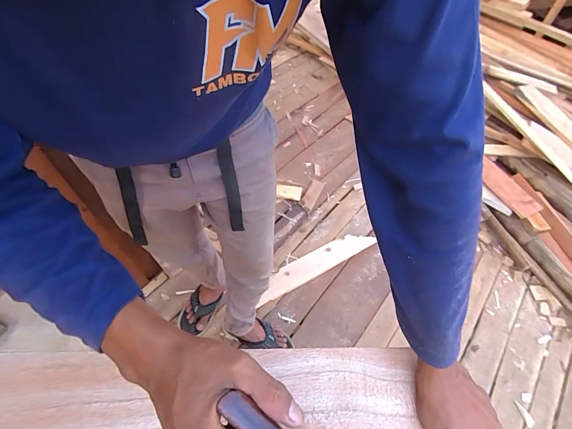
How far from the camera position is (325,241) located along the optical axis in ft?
4.455

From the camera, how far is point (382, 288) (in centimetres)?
124.1

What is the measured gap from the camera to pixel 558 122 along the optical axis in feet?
5.427

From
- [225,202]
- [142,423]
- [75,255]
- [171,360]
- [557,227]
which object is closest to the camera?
[171,360]

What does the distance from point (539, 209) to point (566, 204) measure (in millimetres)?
223

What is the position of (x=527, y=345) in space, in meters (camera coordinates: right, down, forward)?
(0.913, 0.494, 1.153)

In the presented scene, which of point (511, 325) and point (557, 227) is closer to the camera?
point (511, 325)

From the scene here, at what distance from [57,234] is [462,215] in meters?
0.336

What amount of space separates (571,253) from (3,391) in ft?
5.873

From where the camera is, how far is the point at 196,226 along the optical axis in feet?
2.667

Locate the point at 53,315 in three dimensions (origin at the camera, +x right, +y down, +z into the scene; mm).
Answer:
(-182, 79, 264)

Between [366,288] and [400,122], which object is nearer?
[400,122]

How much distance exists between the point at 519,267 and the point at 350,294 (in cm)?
75.5

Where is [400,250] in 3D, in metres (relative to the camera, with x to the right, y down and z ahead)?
(0.113, 0.036, 0.306)

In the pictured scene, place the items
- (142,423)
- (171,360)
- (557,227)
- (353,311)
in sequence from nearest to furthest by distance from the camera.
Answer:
(171,360) < (142,423) < (353,311) < (557,227)

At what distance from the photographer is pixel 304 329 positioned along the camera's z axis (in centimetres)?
114.3

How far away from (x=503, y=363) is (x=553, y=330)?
10.55 inches

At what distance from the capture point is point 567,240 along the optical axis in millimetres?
1326

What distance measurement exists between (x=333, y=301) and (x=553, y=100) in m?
1.821

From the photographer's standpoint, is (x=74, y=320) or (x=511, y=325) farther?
(x=511, y=325)

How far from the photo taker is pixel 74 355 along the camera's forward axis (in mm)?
356

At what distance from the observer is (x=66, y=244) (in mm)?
275

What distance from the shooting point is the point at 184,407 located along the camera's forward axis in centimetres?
21.6
